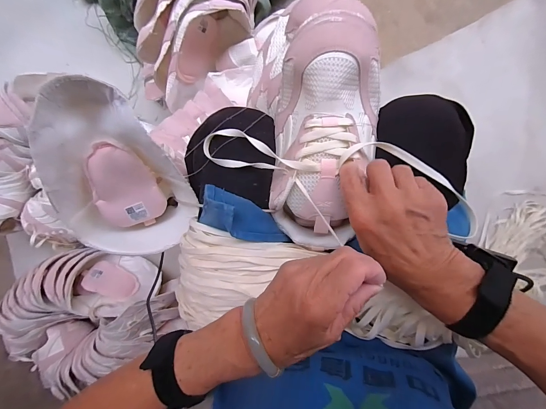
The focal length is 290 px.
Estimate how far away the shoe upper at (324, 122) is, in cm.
31.5
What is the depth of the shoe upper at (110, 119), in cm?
35.6
